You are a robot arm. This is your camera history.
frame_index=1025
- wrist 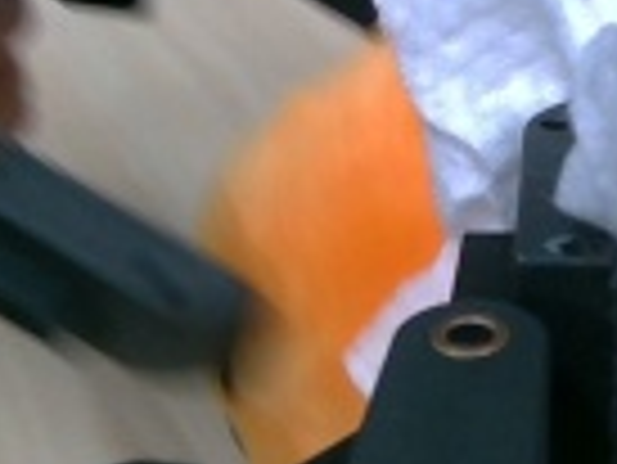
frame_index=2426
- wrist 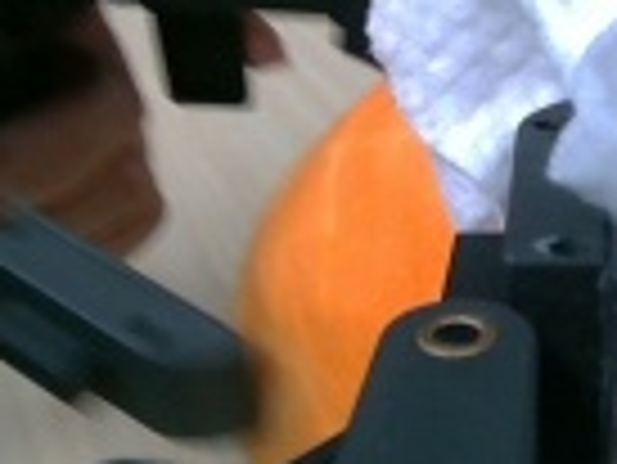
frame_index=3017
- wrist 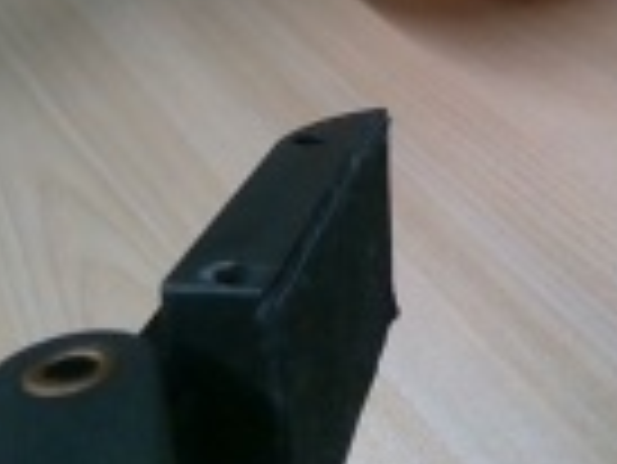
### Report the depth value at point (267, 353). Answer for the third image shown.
Estimated at 7.3 cm.

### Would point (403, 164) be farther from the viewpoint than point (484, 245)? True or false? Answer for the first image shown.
true

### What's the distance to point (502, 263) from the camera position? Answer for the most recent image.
Looks like 20.2 cm.

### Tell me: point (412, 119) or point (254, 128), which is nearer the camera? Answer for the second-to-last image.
Point (412, 119) is in front.

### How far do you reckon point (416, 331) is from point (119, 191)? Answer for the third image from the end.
Straight line: 24.6 cm.

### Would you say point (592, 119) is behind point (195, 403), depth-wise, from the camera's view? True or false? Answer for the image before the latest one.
false

